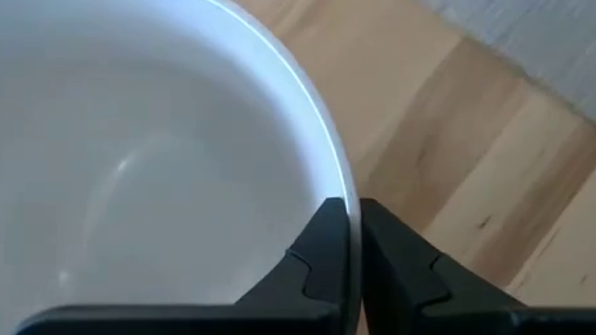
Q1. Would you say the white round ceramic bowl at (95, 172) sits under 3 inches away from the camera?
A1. no

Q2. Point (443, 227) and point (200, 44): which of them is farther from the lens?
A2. point (443, 227)

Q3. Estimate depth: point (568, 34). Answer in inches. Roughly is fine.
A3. 8 inches

